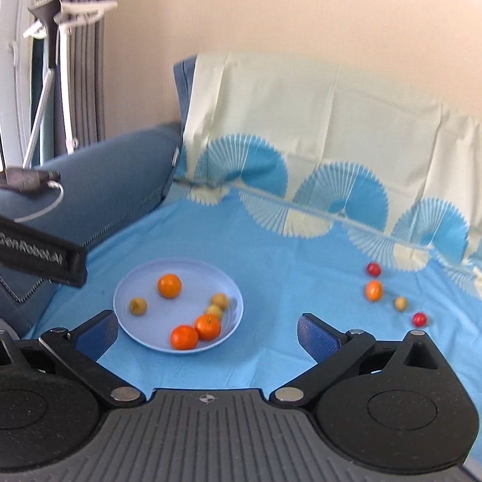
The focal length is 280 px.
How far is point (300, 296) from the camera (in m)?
0.469
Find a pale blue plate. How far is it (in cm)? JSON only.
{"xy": [181, 308], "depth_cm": 42.2}
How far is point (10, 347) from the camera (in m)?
0.068
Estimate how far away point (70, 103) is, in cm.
74.4
